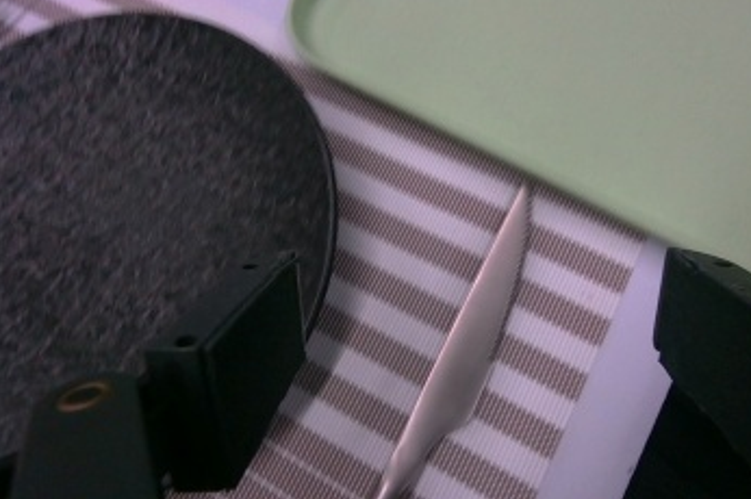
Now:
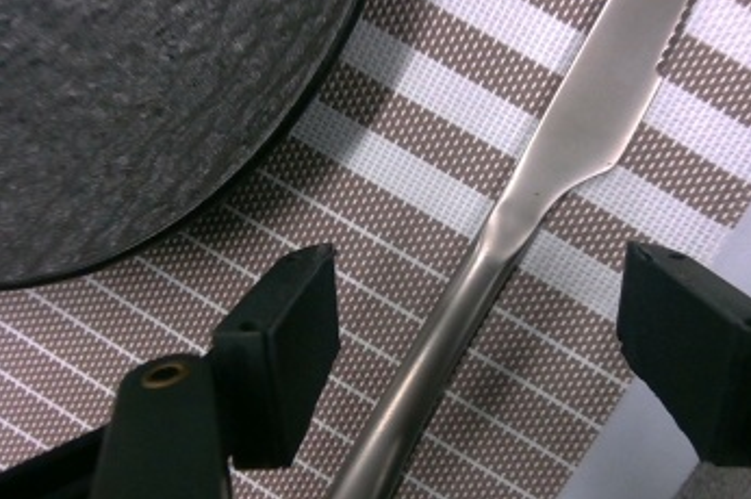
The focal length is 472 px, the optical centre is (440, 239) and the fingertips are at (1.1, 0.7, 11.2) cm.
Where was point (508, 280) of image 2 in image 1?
out of view
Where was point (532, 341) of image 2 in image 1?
out of view
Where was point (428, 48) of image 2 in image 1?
[354, 345]
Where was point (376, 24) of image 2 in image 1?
[322, 332]
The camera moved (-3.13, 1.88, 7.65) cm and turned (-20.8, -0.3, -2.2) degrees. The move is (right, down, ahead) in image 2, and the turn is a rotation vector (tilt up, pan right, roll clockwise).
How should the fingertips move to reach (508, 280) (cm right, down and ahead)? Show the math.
In image 1: out of view, so can't triangulate
Depth by eye ≈ 12.1 cm
Right of the camera = (x - centre x) * depth / focal length = (508 - 440) * 12.1 / 472 = 1.7 cm
Down from the camera = (y - centre y) * depth / focal length = (280 - 239) * 12.1 / 472 = 1.1 cm
From the fingertips = (right, down, depth) - fingertips = (1.7, 1.1, 12.1) - (1.1, 0.7, 11.2) = (0.6, 0.4, 0.9) cm
Between the fingers? maybe
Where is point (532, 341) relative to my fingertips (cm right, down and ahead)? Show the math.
In image 1: out of view, so can't triangulate
Depth by eye ≈ 12.1 cm
Right of the camera = (x - centre x) * depth / focal length = (532 - 440) * 12.1 / 472 = 2.4 cm
Down from the camera = (y - centre y) * depth / focal length = (341 - 239) * 12.1 / 472 = 2.6 cm
From the fingertips = (right, down, depth) - fingertips = (2.4, 2.6, 12.1) - (1.1, 0.7, 11.2) = (1.3, 1.9, 0.9) cm
Between the fingers? no
